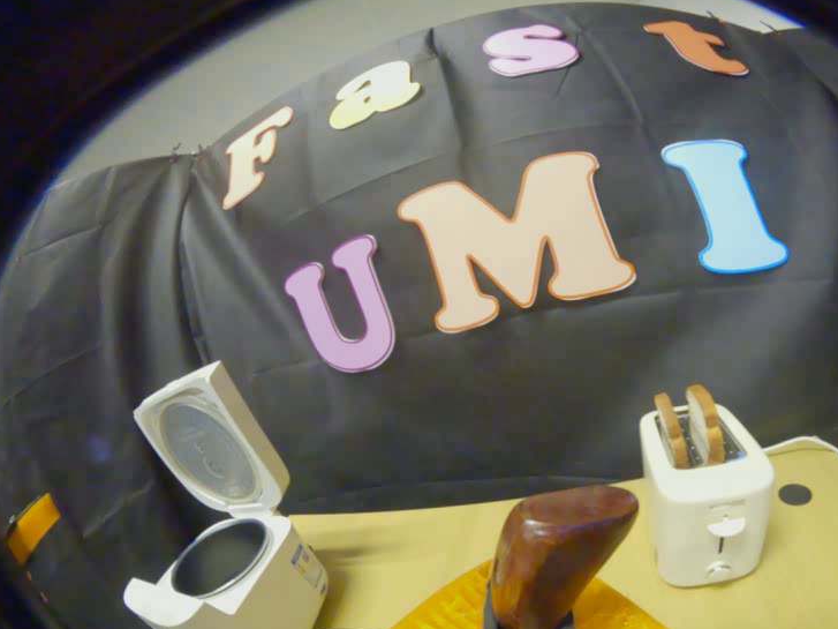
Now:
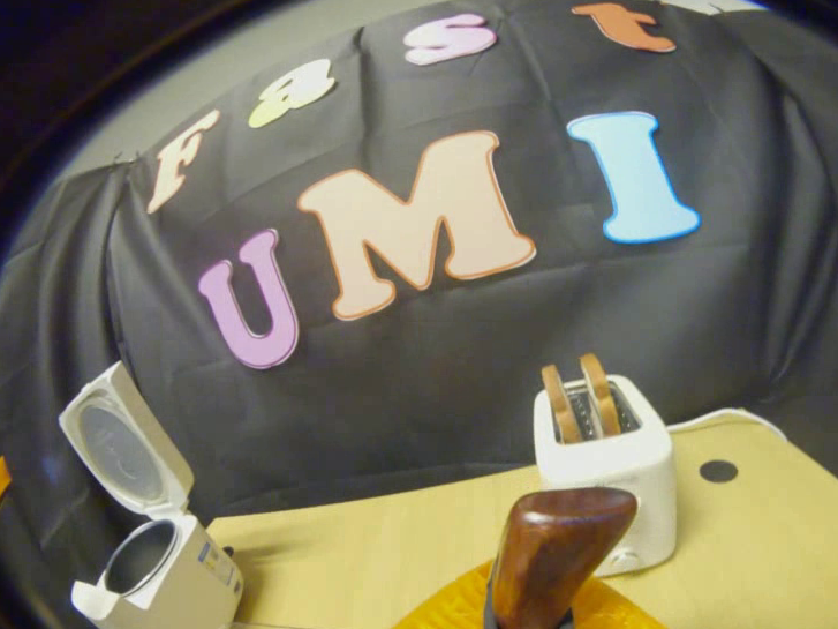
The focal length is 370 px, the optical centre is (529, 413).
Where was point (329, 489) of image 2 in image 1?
[410, 494]
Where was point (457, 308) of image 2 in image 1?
[557, 327]
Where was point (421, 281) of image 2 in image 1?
[525, 299]
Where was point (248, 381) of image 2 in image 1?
[335, 383]
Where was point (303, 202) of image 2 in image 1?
[404, 211]
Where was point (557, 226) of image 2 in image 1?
[655, 253]
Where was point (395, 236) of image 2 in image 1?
[500, 252]
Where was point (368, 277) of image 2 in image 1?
[471, 292]
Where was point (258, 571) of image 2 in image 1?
[342, 573]
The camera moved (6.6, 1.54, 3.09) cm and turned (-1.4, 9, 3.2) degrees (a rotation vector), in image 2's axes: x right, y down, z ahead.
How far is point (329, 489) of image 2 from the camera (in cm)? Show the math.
Same point in image 1: (410, 494)
Lens distortion: too large to triangulate
Estimated depth ≈ 74.4 cm
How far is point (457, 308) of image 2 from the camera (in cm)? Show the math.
Same point in image 1: (557, 327)
Lens distortion: too large to triangulate
Estimated depth ≈ 58.7 cm
